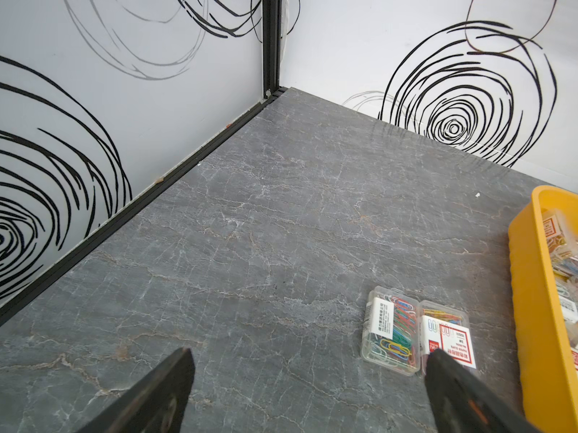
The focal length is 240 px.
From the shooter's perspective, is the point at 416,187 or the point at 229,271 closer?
the point at 229,271

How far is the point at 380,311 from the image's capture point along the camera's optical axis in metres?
0.236

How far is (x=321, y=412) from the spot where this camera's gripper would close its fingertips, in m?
0.156

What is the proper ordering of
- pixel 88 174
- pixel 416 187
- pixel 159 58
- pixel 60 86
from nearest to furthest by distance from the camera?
pixel 60 86 → pixel 88 174 → pixel 159 58 → pixel 416 187

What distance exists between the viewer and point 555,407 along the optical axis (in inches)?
6.65

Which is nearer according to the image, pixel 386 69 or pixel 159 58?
pixel 159 58

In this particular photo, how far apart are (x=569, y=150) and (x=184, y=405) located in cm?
70.6

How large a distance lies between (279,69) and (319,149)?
0.954 ft

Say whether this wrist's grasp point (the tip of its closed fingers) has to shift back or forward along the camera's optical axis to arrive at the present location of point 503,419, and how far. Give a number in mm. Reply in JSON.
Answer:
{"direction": "back", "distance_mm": 39}

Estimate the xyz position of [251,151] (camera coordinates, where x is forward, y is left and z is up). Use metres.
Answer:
(0.418, 0.061, 0.103)

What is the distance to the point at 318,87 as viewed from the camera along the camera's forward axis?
0.590m

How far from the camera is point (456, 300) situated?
0.903 feet

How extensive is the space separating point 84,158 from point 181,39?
0.208 metres

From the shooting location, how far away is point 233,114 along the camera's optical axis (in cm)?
53.9

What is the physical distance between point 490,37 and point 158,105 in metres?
0.566

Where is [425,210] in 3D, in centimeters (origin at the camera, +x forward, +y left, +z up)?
(36.5, -21.5, 0.8)

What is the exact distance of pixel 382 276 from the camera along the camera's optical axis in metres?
0.289

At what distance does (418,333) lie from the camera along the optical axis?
228 millimetres

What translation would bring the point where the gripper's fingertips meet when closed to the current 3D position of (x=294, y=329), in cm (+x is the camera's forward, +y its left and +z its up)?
(15.2, 0.2, -5.7)

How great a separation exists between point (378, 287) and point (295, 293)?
91 millimetres

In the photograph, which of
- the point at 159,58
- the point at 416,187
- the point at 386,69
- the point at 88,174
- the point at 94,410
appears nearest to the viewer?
the point at 94,410

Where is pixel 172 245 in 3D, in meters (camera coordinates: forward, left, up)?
(0.297, 0.134, -0.032)

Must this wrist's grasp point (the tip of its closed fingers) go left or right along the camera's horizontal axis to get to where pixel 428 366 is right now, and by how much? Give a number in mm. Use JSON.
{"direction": "right", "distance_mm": 44}

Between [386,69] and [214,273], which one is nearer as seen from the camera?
[214,273]

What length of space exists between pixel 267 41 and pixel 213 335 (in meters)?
0.562

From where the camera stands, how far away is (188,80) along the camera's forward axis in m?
0.409

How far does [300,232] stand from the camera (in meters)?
0.322
